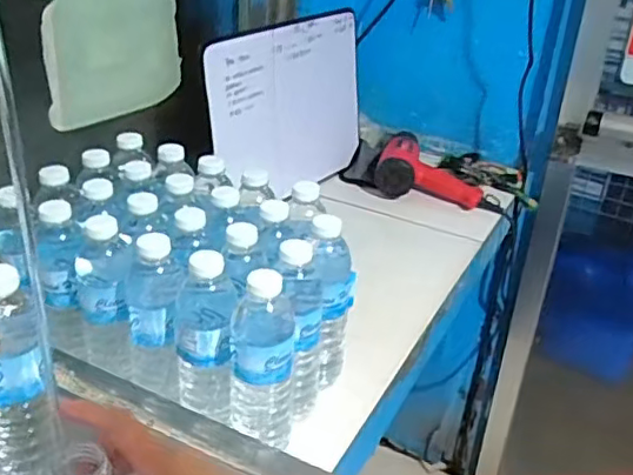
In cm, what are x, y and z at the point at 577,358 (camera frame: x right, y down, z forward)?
(81.0, 37.5, 208.0)

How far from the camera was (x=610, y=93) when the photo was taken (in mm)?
1890

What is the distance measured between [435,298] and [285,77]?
44.3 cm

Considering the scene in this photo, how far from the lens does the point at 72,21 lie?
765mm

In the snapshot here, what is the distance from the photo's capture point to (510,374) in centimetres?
178.6

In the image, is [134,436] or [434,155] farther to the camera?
[434,155]

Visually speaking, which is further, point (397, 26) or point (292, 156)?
point (397, 26)

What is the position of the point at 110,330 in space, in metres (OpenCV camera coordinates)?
(-0.216, 0.098, 0.699)

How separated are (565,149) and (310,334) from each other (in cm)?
72.4

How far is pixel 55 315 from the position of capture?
0.70 m

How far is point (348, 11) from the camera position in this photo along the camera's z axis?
118.0 cm

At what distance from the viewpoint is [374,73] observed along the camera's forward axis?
1306 millimetres

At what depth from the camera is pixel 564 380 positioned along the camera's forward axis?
2094 mm

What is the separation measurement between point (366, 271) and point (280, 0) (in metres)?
0.50

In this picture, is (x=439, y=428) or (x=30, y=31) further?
(x=439, y=428)

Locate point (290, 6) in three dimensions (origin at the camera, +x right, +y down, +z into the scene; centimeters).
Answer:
(-4.7, -41.0, 118.7)

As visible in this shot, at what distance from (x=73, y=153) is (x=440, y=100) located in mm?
779

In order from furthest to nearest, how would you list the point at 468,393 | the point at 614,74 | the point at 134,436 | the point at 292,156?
the point at 614,74
the point at 468,393
the point at 292,156
the point at 134,436

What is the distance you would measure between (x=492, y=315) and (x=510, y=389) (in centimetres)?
42.0

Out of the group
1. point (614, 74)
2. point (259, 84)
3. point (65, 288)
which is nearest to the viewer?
point (65, 288)

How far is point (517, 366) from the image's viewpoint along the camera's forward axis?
1793mm

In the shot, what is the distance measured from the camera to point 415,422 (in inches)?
64.60

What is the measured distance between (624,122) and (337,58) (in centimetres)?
49.5
